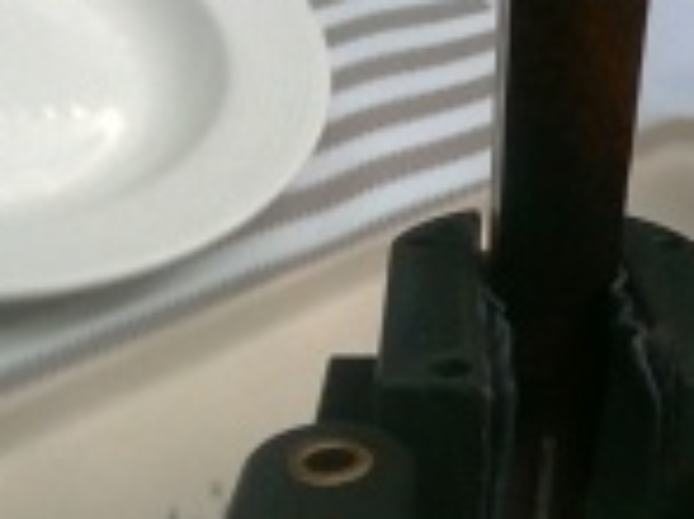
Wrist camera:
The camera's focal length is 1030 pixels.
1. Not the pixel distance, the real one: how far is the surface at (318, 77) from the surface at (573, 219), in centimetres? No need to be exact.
24
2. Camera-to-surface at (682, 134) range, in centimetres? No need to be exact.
41
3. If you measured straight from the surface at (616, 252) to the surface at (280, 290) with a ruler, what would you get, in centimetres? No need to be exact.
20
